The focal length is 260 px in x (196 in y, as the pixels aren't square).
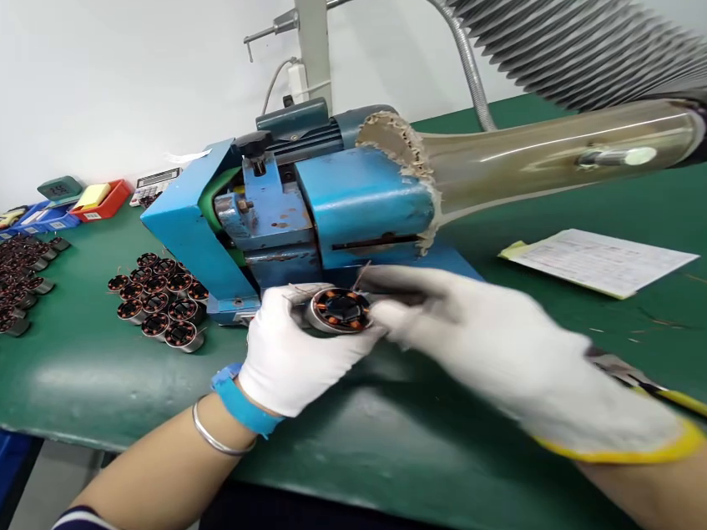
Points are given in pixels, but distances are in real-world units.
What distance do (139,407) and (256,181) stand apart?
38.1 cm

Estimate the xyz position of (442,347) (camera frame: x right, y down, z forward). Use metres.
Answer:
(0.042, 0.060, 0.198)

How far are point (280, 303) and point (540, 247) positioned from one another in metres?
0.34

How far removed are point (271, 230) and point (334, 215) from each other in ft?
0.17

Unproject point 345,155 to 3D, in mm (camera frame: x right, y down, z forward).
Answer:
(-4, -141, 289)

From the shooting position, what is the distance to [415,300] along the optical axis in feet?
0.93

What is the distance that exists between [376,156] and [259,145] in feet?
0.37

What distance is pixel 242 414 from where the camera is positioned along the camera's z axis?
196mm

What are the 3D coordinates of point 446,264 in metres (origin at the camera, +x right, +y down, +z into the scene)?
(0.081, -0.002, 0.357)

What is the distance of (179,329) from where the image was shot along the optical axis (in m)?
0.29

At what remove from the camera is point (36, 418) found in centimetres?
21.2

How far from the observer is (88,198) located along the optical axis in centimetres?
52.7

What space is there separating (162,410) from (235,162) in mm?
406

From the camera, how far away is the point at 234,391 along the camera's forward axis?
20.9 cm

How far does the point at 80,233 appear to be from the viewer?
1.729ft

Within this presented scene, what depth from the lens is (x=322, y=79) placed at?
52.6 cm

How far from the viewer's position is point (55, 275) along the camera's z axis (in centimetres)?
40.5

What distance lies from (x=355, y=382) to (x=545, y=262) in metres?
0.27
